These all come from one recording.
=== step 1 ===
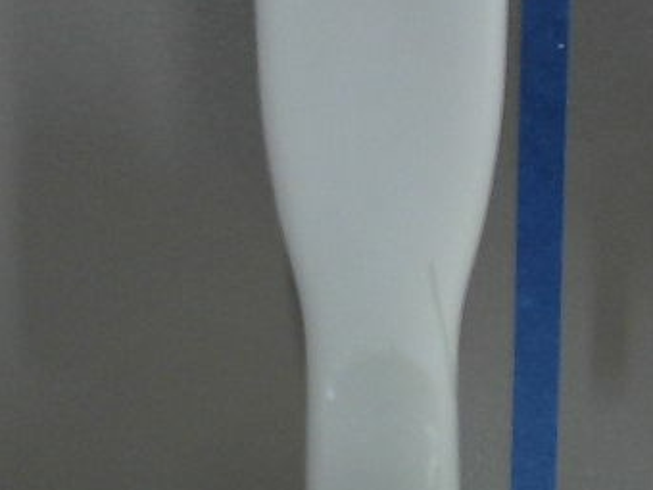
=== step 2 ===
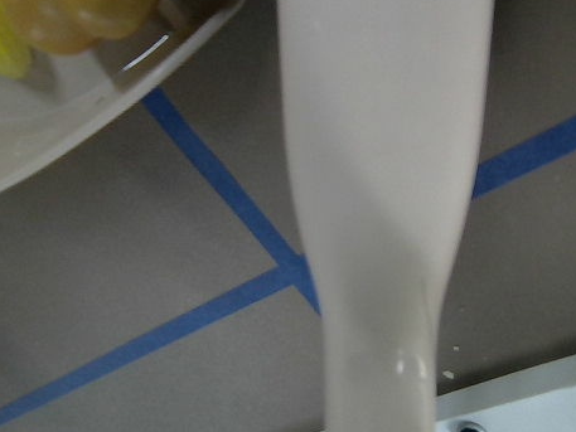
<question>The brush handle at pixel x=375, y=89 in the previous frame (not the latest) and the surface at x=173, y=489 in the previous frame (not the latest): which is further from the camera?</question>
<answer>surface at x=173, y=489 in the previous frame (not the latest)</answer>
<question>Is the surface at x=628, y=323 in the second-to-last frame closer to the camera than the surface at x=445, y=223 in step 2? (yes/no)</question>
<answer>no</answer>
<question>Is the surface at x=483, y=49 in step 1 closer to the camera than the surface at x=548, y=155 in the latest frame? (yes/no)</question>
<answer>yes</answer>
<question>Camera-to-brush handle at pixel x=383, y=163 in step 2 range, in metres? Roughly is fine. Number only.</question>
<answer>0.13</answer>
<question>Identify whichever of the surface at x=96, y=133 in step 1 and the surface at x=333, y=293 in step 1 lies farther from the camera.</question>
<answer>surface at x=96, y=133 in step 1</answer>
